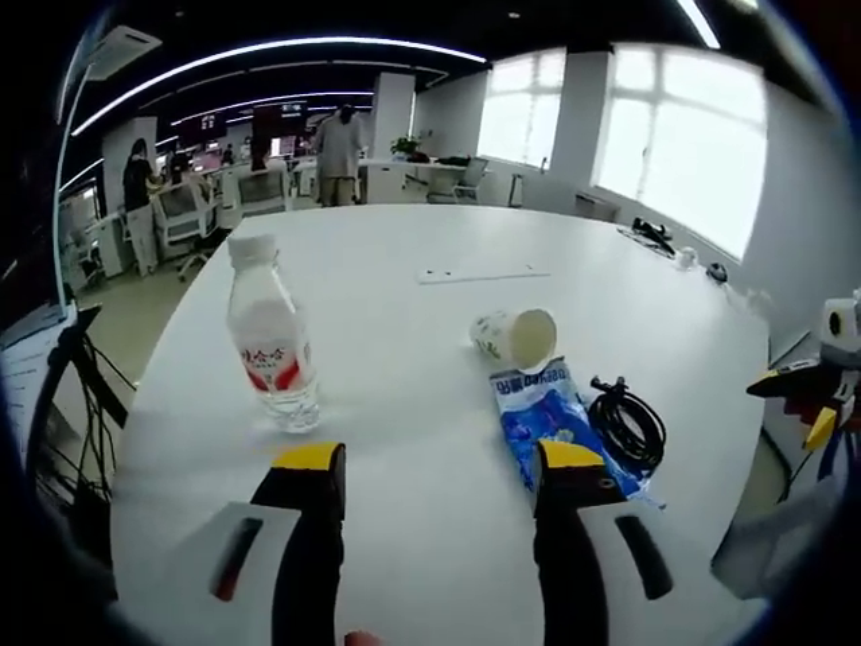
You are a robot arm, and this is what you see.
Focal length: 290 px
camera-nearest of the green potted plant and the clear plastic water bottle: The clear plastic water bottle
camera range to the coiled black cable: 9.0 inches
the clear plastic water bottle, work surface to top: 6.8 inches
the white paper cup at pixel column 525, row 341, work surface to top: 3.3 inches
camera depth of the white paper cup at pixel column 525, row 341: 10.7 inches
